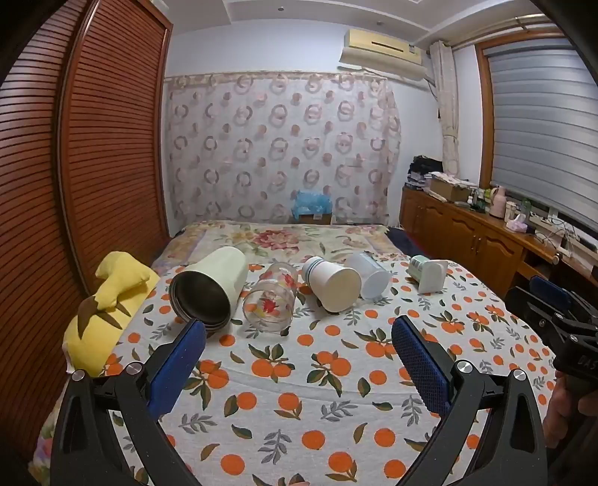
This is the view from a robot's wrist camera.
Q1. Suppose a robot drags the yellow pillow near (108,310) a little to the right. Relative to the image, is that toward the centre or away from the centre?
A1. toward the centre

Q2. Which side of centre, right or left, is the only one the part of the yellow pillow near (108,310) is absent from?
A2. right

